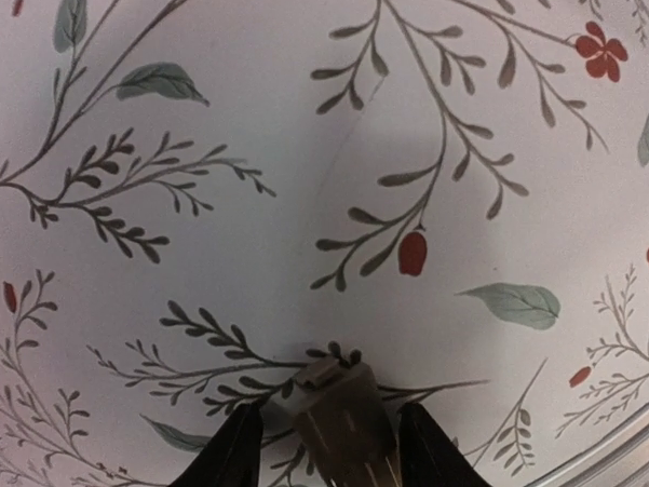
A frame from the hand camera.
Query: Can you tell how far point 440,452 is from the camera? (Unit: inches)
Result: around 2.7 inches
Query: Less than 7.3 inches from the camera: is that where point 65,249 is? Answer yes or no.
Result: yes
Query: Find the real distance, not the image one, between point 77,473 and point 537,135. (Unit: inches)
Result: around 8.1 inches
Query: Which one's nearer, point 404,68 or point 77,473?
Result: point 404,68
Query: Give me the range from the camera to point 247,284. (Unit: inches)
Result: around 3.5 inches
